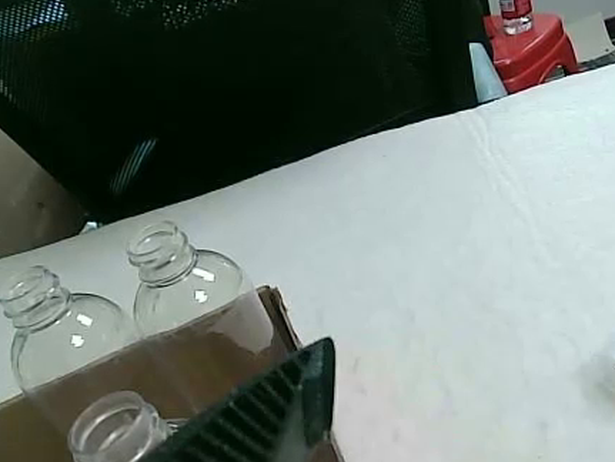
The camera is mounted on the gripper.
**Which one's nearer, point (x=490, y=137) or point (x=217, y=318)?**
point (x=217, y=318)

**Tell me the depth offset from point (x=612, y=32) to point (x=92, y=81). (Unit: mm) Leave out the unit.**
-1556

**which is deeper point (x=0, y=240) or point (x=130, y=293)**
point (x=0, y=240)

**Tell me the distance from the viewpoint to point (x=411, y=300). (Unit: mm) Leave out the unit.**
335

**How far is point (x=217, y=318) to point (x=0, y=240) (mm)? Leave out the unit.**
1589

